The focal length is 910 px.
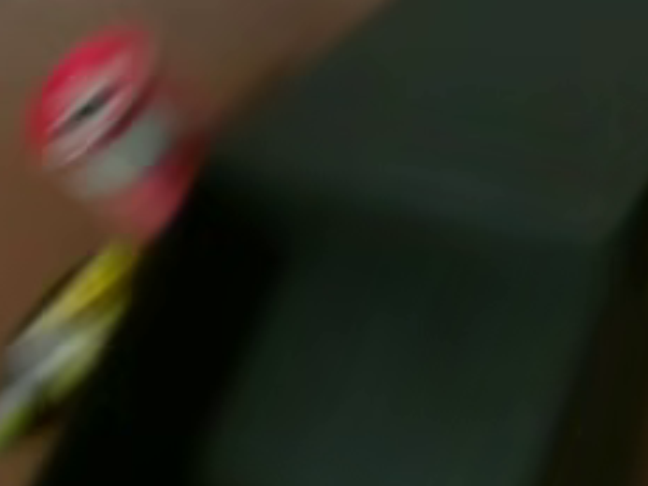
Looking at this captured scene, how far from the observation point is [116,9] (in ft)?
2.105

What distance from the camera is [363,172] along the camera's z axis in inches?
13.70

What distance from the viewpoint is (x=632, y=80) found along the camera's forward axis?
13.24 inches

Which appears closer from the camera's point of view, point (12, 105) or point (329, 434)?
point (329, 434)

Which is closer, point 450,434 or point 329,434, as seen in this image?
point 450,434

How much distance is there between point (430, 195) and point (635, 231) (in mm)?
75

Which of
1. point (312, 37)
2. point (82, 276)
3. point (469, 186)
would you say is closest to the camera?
point (469, 186)

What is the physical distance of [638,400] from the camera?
317mm

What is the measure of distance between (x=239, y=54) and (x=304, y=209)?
0.171 metres

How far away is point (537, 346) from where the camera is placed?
14.30 inches

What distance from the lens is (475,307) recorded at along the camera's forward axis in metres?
0.386

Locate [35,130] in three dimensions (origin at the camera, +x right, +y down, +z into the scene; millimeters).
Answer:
(-191, -75, 620)

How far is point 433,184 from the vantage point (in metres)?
0.327

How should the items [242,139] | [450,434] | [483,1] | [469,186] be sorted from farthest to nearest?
[483,1] > [242,139] > [450,434] > [469,186]

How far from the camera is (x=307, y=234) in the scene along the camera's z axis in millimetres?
446

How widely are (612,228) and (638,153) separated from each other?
1.24 inches

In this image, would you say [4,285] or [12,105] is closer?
[4,285]

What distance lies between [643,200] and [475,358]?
0.114 m

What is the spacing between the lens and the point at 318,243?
0.445 metres

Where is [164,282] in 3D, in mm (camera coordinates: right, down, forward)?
(-67, 17, 396)

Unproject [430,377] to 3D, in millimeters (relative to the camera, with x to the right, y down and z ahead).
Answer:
(46, 57, 383)

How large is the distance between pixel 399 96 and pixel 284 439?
15.8 centimetres

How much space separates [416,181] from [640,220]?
0.082m
